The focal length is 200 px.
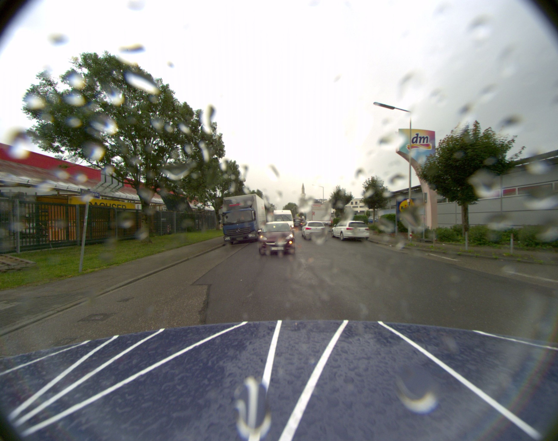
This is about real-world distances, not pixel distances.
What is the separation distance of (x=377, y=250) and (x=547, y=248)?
246 inches

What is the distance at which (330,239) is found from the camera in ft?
52.9

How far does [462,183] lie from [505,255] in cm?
568

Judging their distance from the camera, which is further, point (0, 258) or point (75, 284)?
point (0, 258)

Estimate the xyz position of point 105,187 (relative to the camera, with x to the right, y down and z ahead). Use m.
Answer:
(-23.84, -4.85, 26.76)

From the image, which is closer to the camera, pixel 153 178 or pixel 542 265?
pixel 542 265

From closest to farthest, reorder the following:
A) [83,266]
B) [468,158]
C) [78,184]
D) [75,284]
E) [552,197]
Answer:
[75,284] < [83,266] < [468,158] < [552,197] < [78,184]

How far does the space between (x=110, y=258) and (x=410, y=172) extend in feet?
56.1

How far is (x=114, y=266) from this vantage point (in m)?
7.59

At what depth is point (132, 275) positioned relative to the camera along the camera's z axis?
658cm

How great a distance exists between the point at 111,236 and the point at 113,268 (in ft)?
29.1

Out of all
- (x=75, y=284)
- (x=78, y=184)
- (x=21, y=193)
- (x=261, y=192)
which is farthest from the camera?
(x=261, y=192)

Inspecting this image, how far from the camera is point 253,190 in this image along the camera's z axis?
4786 centimetres

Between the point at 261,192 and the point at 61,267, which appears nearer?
the point at 61,267

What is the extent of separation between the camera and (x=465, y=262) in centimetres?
718

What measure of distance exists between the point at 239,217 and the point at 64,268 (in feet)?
31.0

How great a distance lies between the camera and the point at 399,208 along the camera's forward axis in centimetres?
1539

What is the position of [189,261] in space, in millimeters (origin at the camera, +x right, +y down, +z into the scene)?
(-4104, 1764, 8876)

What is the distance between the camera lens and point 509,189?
13967 mm

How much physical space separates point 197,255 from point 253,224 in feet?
14.5

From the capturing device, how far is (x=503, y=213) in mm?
14426

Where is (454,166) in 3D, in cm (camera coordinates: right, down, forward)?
(948, -306, 1064)

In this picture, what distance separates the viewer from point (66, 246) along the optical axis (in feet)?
35.2
